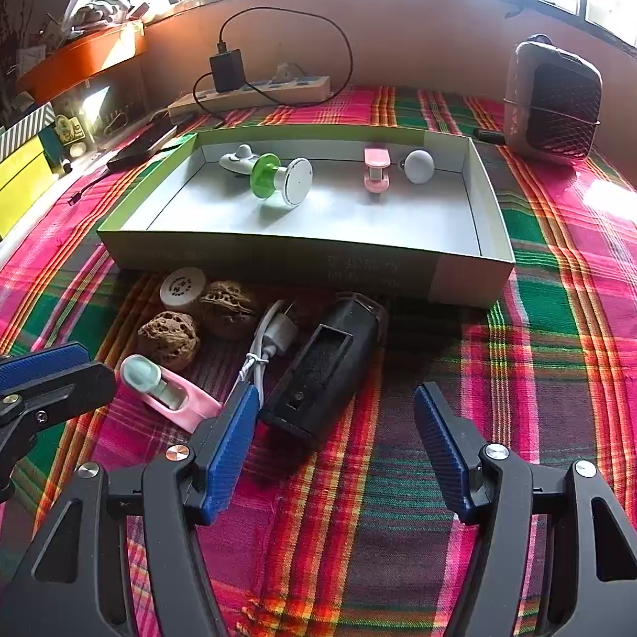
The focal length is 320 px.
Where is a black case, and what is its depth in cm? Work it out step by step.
Pixel: (322, 370)
Edge pixels: (301, 349), (357, 386)
Size in pixels = √((357 − 301)² + (386 − 349)²) = 67 px
Real size ≈ 2.6 cm
Distance = focal length × real size ÷ size in pixels = 320 × 2.6 ÷ 67 = 12.4 cm
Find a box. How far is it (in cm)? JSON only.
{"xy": [305, 264], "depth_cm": 15.4}
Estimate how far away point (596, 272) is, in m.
0.169
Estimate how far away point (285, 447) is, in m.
0.121
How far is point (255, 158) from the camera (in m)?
0.231
